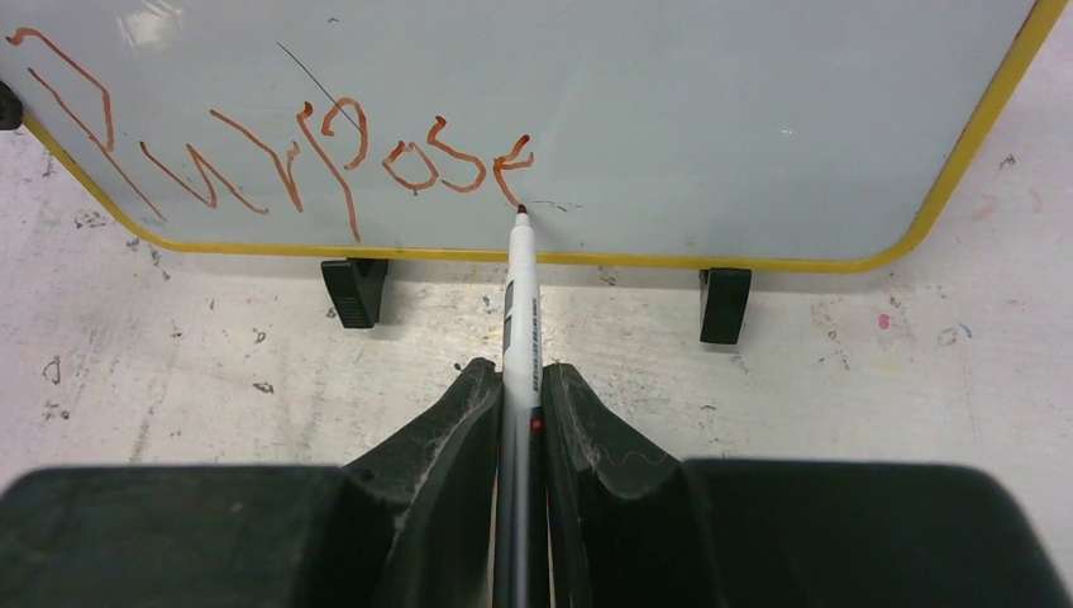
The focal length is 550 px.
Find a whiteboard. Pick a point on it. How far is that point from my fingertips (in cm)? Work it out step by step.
Where the fingertips would meet: pixel (521, 370), depth ~ 14.9 cm
Whiteboard: pixel (761, 114), depth ~ 14.0 cm
Forward = object depth - fingertip depth = 14.0 - 14.9 = -0.9 cm
Right of the fingertips ~ 6.1 cm
Down from the fingertips ~ -6.6 cm
Distance = sqrt(forward**2 + right**2 + down**2) = sqrt((-0.9)**2 + 6.1**2 + (-6.6)**2) = 9.0 cm
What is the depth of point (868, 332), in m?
0.19
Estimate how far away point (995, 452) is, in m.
0.17
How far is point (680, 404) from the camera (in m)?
0.20
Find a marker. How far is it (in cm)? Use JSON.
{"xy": [523, 304], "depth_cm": 14.7}
